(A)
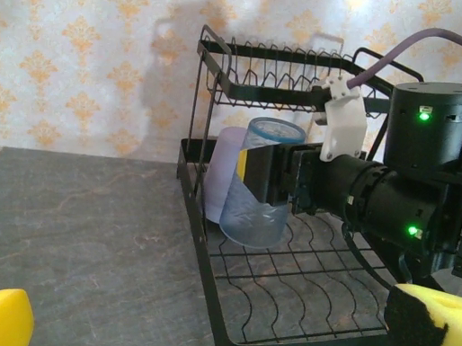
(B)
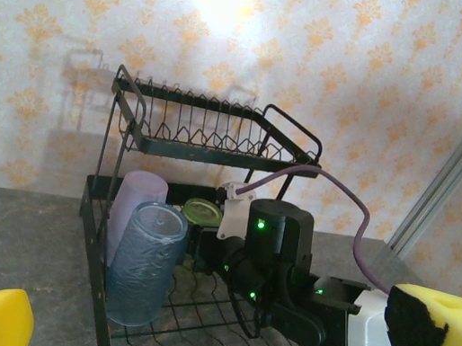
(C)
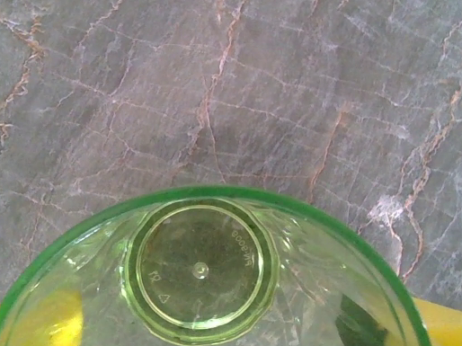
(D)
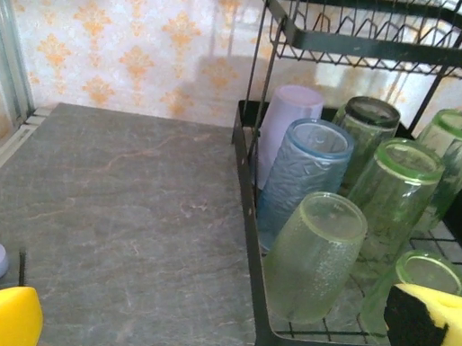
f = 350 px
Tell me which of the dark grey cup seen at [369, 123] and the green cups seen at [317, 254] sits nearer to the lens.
green cups

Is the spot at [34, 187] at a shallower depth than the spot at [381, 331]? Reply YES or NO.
NO

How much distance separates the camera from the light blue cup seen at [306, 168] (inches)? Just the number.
13.3

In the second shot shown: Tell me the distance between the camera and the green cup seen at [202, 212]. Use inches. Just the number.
19.0

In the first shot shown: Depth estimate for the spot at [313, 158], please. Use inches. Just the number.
12.7

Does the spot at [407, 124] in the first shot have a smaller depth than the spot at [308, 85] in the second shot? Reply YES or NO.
YES

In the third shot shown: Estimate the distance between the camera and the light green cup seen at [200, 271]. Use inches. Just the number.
5.1

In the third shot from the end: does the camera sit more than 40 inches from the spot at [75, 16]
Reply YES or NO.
NO

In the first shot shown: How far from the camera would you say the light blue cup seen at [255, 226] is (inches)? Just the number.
16.2

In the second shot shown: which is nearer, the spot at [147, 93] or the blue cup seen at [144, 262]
blue cup seen at [144, 262]

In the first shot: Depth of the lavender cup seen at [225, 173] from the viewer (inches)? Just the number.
19.2

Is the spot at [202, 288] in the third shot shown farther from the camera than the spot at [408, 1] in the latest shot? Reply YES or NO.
NO

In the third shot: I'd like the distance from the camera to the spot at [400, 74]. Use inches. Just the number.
5.4

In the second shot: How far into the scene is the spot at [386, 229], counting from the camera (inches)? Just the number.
37.6

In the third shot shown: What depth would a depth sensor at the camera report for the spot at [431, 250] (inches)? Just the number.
5.6

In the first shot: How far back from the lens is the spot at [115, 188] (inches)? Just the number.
23.3

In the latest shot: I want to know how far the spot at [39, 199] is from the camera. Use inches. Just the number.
17.6

